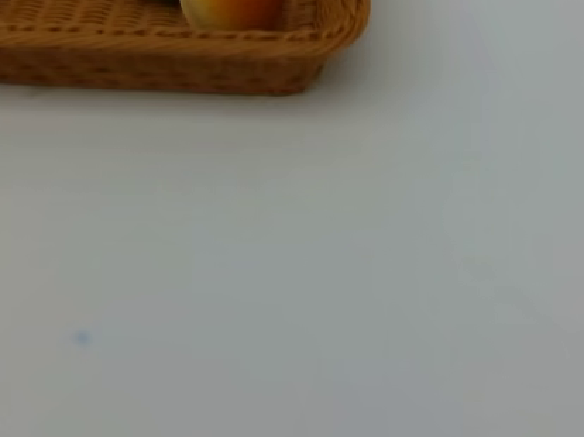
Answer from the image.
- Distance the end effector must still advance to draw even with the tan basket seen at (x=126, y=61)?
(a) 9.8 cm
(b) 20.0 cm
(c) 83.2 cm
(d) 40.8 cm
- d
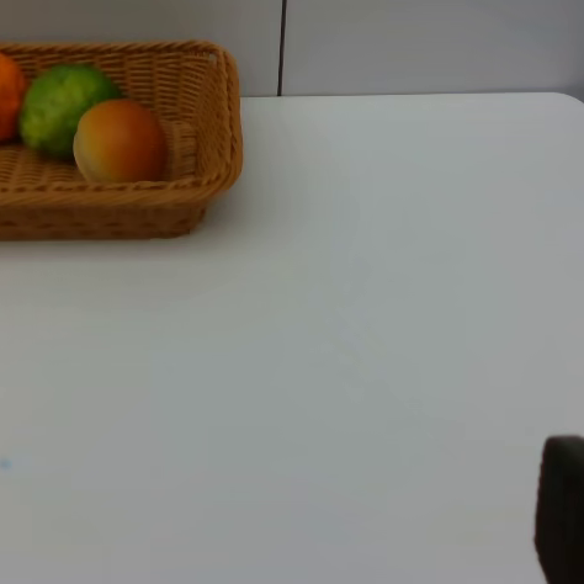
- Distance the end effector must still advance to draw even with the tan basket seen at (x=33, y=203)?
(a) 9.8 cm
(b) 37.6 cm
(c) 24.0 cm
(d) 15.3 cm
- b
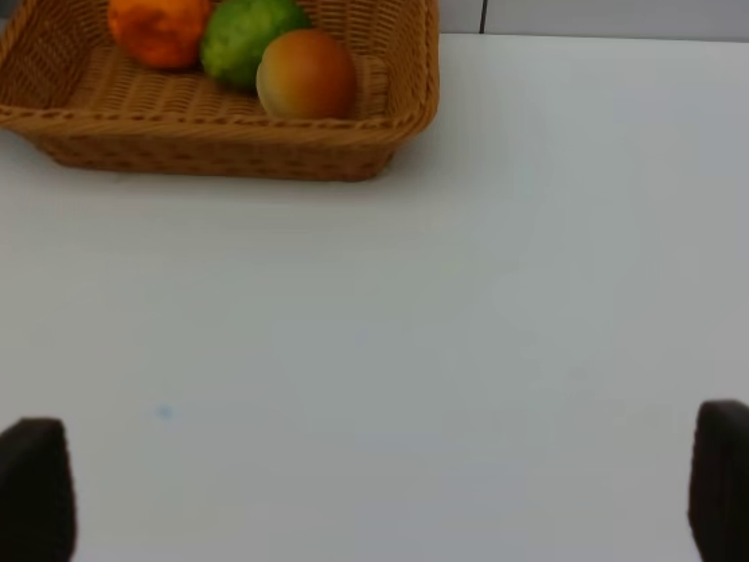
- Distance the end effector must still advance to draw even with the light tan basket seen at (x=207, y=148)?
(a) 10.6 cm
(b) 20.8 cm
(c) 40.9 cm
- c
